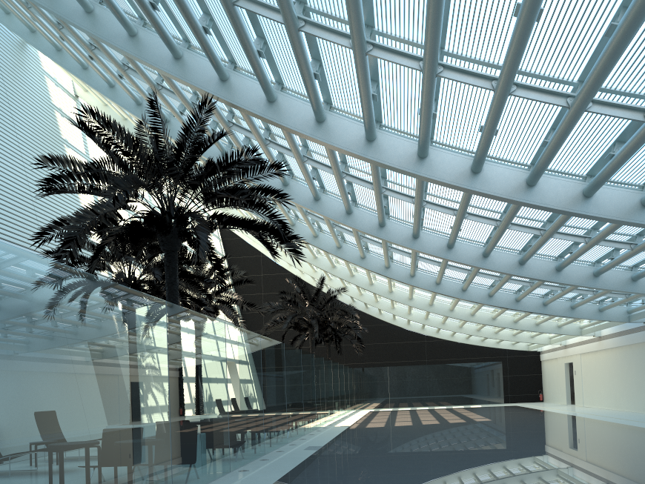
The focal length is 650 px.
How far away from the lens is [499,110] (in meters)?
8.96

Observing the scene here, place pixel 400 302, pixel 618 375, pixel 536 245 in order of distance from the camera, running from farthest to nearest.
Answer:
pixel 400 302, pixel 618 375, pixel 536 245

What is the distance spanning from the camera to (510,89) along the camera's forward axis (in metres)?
8.43

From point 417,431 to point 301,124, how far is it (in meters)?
11.1

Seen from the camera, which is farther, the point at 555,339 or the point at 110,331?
the point at 555,339

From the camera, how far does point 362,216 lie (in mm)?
17783

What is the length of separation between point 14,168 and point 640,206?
1666 cm

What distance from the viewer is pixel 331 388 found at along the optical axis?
27209 mm

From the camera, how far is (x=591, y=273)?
16695 millimetres

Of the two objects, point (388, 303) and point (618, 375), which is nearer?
point (618, 375)

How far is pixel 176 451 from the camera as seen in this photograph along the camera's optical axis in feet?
27.6

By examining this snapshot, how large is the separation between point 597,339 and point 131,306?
25.7 m

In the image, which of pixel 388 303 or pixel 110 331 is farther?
pixel 388 303

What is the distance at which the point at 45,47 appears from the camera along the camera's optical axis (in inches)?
787

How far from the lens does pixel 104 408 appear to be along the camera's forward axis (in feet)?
21.4

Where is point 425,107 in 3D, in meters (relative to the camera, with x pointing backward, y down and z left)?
(-9.62, -1.87, -1.46)

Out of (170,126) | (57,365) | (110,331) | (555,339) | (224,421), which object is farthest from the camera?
(555,339)

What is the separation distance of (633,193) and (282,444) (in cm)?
963

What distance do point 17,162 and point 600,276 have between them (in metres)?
16.7

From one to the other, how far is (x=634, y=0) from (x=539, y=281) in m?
13.5

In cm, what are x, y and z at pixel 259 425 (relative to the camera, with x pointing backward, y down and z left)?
(-1326, 385, 135)

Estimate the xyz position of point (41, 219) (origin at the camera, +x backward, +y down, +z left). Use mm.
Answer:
(-20084, -602, 8407)

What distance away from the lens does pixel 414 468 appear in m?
10.5
